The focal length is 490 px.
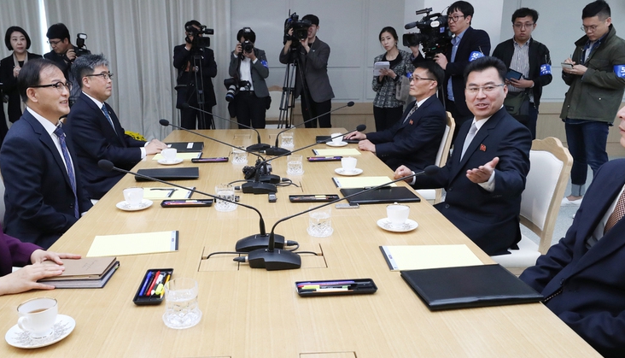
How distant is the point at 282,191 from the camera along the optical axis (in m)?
2.22

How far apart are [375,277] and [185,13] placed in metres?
5.30

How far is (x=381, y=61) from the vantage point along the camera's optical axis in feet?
17.1

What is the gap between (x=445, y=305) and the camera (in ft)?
3.94

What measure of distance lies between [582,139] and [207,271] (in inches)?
152

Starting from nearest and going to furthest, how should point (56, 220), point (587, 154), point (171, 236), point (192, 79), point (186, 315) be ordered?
point (186, 315)
point (171, 236)
point (56, 220)
point (587, 154)
point (192, 79)

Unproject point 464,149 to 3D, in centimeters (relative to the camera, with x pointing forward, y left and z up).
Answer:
(255, -76, 15)

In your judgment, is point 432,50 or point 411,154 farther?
point 432,50

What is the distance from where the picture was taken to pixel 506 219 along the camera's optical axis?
7.38ft

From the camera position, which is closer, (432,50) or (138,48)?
(432,50)

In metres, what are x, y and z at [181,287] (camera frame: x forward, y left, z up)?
(1.14, 0.31, -0.25)

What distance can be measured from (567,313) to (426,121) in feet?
6.34

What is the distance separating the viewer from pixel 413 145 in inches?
128

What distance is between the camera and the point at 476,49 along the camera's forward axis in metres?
4.27

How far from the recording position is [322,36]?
6.13 meters

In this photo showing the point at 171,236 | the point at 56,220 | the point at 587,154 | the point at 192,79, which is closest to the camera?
the point at 171,236

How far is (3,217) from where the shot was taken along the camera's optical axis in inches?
88.6

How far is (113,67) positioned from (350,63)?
2942 mm

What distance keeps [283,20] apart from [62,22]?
266 cm

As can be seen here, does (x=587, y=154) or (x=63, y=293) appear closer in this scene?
(x=63, y=293)

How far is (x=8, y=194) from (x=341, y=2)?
4.91 m

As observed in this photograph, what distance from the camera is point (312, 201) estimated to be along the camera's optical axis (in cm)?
204

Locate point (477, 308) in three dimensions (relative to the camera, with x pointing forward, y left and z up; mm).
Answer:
(1219, -395, -310)
